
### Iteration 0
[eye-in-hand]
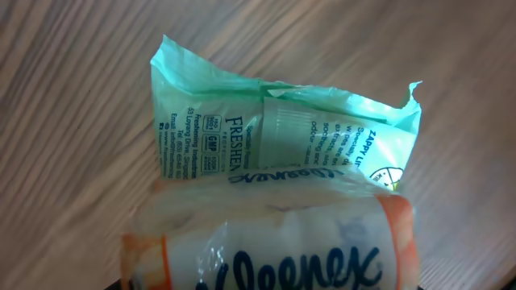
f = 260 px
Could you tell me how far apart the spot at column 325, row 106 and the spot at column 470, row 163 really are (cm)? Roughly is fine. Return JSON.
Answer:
{"estimate_cm": 15}
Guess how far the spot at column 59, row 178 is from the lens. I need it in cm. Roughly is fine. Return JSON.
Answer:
{"estimate_cm": 20}

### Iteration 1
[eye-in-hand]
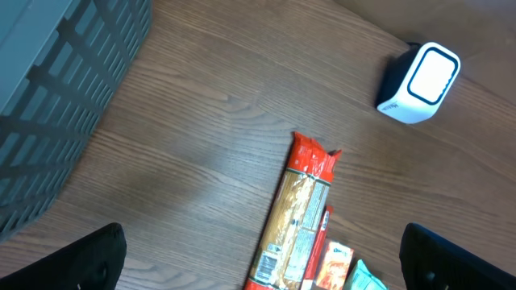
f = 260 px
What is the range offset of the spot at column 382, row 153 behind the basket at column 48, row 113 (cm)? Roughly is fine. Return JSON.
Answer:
{"estimate_cm": 30}

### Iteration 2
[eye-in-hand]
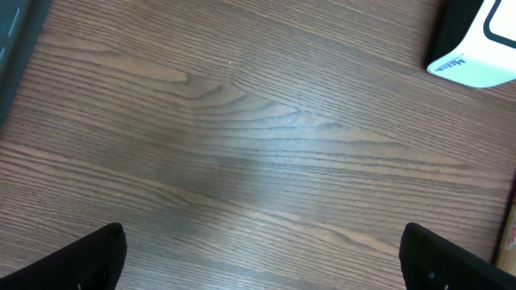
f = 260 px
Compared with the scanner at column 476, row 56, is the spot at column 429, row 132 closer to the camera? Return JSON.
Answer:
{"estimate": false}
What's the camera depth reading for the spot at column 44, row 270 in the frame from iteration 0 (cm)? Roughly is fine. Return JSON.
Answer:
{"estimate_cm": 21}
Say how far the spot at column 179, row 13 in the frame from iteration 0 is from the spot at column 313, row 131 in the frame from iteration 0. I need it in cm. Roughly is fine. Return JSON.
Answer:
{"estimate_cm": 13}
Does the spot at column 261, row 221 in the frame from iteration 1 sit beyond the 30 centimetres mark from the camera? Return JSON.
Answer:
{"estimate": true}
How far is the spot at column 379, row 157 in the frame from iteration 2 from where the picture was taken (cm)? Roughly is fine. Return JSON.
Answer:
{"estimate_cm": 32}
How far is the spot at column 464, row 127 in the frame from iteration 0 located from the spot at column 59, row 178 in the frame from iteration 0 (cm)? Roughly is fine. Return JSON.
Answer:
{"estimate_cm": 34}
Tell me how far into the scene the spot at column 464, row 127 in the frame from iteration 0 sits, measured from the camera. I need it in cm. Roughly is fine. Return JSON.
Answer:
{"estimate_cm": 22}
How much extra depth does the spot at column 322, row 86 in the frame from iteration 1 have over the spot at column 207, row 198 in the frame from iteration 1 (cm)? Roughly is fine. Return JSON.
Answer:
{"estimate_cm": 7}
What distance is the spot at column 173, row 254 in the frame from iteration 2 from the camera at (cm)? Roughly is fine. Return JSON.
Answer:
{"estimate_cm": 29}
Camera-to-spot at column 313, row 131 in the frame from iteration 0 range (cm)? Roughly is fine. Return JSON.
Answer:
{"estimate_cm": 18}
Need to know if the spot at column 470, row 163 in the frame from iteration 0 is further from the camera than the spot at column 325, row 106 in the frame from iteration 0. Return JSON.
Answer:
{"estimate": true}
